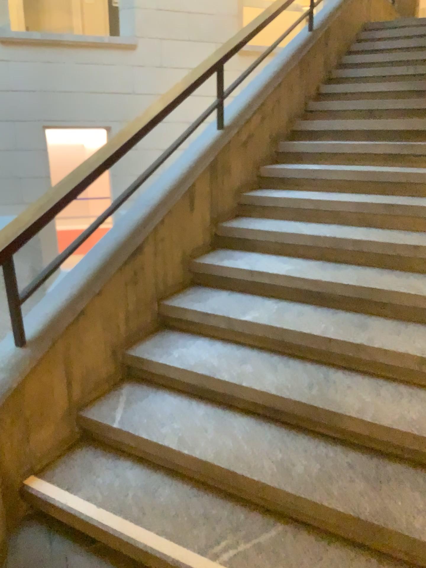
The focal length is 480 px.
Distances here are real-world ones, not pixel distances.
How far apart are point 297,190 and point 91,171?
5.07ft

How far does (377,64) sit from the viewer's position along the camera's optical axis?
458cm

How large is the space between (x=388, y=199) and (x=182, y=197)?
4.17 feet

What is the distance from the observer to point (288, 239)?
285 cm

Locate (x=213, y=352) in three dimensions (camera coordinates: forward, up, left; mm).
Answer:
(2297, -361, -4)

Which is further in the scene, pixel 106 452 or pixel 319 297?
pixel 319 297

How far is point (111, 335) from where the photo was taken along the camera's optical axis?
2.24 metres

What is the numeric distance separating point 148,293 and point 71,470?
91cm

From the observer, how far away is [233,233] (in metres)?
3.02

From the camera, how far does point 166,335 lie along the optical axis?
250 centimetres

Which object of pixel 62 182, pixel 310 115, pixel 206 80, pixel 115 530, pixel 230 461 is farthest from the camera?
pixel 310 115

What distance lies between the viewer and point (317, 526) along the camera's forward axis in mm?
1633

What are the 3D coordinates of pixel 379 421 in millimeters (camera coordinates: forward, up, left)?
(1754, -528, -615)

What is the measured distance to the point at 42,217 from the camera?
188 cm

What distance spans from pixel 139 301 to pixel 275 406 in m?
0.87

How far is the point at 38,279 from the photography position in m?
2.09

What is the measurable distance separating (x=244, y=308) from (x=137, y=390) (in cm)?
66

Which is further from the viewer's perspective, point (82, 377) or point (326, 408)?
point (82, 377)

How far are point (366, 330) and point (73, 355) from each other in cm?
129

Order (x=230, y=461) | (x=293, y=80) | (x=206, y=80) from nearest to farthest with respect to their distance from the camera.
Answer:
(x=230, y=461) < (x=206, y=80) < (x=293, y=80)

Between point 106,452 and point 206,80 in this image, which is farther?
point 206,80

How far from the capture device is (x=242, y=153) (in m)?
3.19

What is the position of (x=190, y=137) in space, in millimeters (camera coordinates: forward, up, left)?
(2799, 822, 125)
